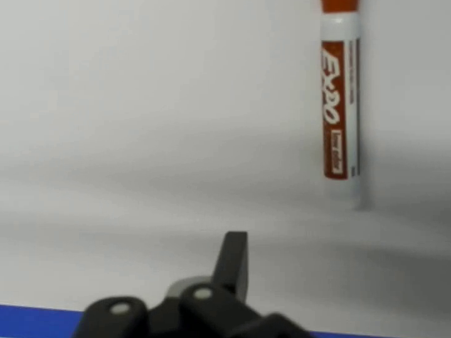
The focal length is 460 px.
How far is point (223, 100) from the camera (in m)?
0.216
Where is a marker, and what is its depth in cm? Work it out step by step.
Position in the image: (345, 141)
Edge pixels: (322, 88), (358, 88)
Size in pixels = 358 - 322 = 36 px
Actual size ≈ 1.7 cm
Distance = focal length × actual size / size in pixels = 460 × 1.7 / 36 = 21.7 cm
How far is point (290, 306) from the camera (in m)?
0.270
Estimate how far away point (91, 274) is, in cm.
25.1
